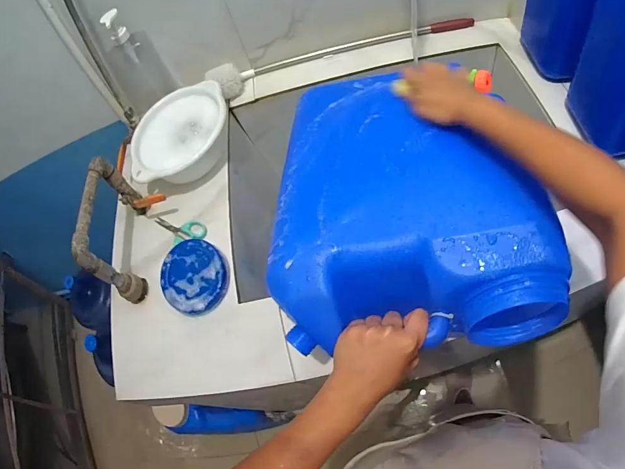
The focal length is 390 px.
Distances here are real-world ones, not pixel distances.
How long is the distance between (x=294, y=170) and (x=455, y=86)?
0.220 m

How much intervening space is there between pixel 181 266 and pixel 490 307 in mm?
471

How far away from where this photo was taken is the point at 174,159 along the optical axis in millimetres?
668

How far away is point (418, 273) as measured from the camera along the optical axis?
376mm

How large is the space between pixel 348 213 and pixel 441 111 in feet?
0.513

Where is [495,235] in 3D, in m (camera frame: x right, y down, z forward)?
(0.171, 0.004, 0.341)

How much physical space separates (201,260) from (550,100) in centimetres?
68.6

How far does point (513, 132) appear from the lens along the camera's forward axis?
1.058ft

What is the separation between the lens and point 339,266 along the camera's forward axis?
0.390 metres

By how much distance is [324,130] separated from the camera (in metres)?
0.507

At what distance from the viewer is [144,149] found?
697 millimetres

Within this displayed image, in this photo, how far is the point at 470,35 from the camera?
0.702 m

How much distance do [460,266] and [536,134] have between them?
5.60 inches

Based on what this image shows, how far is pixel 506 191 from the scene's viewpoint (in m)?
0.356

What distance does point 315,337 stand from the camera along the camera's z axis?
42.5 cm

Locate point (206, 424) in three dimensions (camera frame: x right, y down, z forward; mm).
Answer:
(-355, 584, 1082)

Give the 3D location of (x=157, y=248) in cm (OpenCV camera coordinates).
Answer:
(-28.5, 3.2, 67.5)

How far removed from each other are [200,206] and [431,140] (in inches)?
17.25
